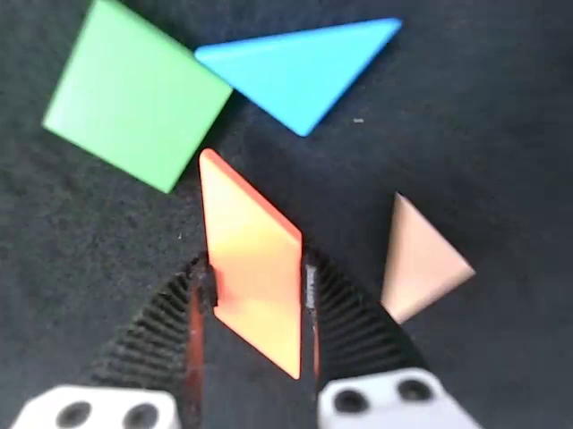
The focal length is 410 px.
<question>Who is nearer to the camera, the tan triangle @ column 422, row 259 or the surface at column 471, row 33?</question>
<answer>surface at column 471, row 33</answer>
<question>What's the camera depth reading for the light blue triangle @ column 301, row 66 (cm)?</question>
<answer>10.7</answer>
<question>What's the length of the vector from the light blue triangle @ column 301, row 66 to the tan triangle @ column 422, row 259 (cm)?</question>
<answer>7.5</answer>
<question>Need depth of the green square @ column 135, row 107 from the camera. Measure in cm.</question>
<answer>11.0</answer>
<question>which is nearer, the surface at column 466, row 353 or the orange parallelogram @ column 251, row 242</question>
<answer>orange parallelogram @ column 251, row 242</answer>
